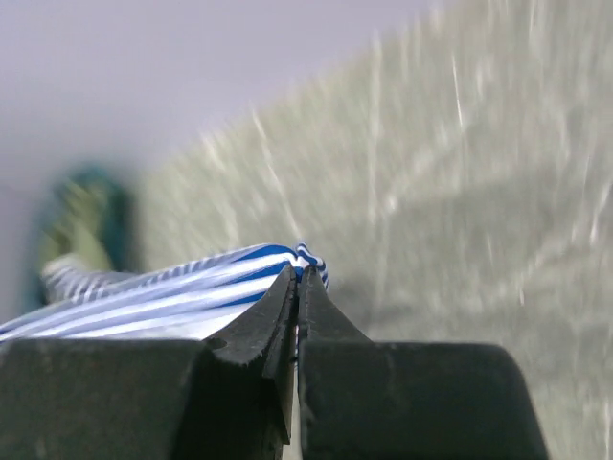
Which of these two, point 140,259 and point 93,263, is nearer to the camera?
point 93,263

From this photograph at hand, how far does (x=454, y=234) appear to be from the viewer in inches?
17.24

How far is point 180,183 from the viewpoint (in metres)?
0.73

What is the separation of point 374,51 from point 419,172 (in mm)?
228

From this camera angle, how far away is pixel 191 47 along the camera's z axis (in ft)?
1.81

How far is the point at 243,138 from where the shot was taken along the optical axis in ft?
2.21

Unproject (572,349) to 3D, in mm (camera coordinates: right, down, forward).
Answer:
(244, 114, 352)

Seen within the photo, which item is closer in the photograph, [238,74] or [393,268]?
[393,268]

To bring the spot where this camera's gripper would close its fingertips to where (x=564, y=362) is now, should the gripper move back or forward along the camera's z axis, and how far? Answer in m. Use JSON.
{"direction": "forward", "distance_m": 0.203}

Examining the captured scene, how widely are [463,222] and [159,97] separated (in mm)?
521

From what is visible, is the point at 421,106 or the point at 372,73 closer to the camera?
the point at 421,106

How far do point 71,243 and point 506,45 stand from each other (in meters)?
0.82

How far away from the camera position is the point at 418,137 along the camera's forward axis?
0.50 meters

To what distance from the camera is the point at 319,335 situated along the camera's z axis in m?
0.08

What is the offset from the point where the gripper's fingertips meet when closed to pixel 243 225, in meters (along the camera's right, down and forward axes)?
(-0.109, -0.023, 0.463)

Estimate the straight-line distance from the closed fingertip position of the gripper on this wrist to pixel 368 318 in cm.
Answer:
33.4

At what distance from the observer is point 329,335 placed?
81 millimetres

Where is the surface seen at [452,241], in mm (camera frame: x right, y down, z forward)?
(161, 15, 437)

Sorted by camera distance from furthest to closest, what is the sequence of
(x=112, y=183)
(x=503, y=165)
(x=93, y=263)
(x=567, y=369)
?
1. (x=112, y=183)
2. (x=93, y=263)
3. (x=503, y=165)
4. (x=567, y=369)

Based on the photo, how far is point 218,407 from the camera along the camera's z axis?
41 millimetres

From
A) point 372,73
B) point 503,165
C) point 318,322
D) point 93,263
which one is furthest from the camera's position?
point 93,263

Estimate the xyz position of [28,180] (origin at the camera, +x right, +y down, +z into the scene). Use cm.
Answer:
(-61.8, -10.3, 80.4)

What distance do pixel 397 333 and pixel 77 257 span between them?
0.59 metres

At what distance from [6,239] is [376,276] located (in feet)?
2.64

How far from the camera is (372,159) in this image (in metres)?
0.53

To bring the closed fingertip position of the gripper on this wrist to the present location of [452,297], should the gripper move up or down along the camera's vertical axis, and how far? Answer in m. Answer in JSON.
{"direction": "down", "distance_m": 0.059}

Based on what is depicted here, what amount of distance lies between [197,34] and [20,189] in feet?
1.99
